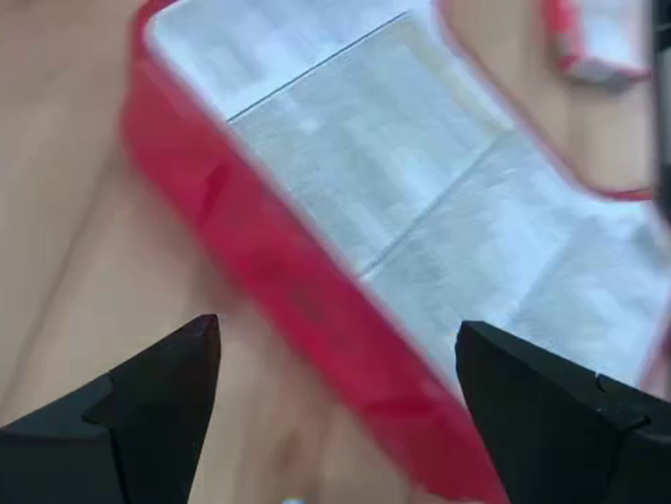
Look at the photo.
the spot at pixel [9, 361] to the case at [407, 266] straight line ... 16.7 cm
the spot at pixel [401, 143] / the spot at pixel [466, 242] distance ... 4.9 cm
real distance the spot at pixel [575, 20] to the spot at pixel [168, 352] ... 44.0 cm
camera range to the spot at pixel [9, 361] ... 17.4 cm
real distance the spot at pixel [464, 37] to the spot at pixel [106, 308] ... 31.7 cm
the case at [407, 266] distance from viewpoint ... 17.7 cm
